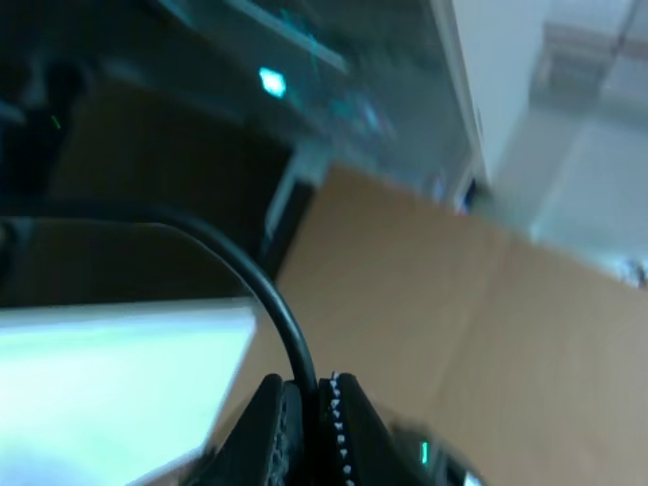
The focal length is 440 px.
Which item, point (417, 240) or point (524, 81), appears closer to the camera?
point (417, 240)

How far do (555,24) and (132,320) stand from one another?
2959 millimetres

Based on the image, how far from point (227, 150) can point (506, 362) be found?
79.0 centimetres

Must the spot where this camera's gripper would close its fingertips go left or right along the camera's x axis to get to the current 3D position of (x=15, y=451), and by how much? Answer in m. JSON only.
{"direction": "left", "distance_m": 0.414}

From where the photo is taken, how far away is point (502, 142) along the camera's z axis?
309.2 cm

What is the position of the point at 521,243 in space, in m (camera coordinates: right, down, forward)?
(0.368, 0.001, 0.827)

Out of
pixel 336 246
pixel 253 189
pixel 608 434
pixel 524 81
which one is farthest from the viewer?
pixel 524 81

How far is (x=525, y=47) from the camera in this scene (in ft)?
7.661

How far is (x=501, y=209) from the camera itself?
3204 millimetres

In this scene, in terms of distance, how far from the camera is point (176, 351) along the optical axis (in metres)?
0.802

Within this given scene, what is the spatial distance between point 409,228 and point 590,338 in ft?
1.226

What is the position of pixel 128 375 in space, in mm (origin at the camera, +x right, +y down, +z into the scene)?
(-325, 221, 716)

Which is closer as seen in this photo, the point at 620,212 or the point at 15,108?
the point at 15,108

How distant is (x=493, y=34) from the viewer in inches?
67.50

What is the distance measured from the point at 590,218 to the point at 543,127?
0.706 meters

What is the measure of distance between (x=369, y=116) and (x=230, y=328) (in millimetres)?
2962

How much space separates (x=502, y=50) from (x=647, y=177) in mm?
1655

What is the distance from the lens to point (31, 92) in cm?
234.1

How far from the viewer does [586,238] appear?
298.3 centimetres

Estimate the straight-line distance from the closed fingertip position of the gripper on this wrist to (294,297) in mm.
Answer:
901

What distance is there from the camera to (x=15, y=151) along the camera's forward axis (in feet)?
7.442

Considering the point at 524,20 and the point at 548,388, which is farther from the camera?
the point at 524,20

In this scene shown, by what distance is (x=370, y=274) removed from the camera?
3.043 ft

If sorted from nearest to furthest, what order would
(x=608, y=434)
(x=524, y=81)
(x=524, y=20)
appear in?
1. (x=608, y=434)
2. (x=524, y=20)
3. (x=524, y=81)

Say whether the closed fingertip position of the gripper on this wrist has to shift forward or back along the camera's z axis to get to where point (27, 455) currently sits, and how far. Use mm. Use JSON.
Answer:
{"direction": "forward", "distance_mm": 501}

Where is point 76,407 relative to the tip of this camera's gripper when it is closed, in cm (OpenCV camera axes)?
(-36.6, 21.1, 54.3)

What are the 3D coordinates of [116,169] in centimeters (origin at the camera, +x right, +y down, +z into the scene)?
(-59.7, -21.2, 124.1)
